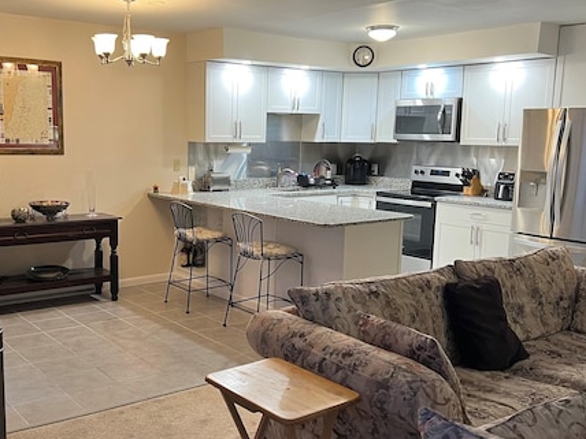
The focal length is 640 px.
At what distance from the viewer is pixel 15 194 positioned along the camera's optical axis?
5.43 metres

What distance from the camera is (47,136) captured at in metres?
5.56

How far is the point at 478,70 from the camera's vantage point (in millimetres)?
6308

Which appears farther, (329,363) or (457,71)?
(457,71)

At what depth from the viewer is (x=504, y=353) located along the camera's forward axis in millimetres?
2933

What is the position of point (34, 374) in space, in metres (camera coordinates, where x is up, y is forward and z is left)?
(-0.98, 3.92, 1.63)

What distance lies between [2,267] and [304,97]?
355 cm

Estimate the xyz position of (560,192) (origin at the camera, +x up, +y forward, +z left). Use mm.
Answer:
(221, 5401, -2176)

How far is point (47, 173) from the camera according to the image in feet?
18.4

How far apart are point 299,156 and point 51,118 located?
2.99 m

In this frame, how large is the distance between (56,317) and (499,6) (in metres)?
4.18

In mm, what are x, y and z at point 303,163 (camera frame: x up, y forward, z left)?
(663, 7619, -116)

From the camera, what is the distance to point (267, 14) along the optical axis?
519 cm

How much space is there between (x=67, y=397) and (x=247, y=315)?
199cm

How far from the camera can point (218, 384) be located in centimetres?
219

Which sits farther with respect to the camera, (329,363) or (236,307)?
(236,307)

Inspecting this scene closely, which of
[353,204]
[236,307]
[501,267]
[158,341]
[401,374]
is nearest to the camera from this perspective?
[401,374]

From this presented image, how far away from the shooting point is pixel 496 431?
172 cm

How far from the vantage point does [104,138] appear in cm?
594

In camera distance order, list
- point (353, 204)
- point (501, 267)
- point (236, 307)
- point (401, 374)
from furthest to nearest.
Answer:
point (353, 204)
point (236, 307)
point (501, 267)
point (401, 374)

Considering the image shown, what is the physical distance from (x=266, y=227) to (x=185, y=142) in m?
1.73

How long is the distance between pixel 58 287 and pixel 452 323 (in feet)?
11.9

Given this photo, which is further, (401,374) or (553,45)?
(553,45)
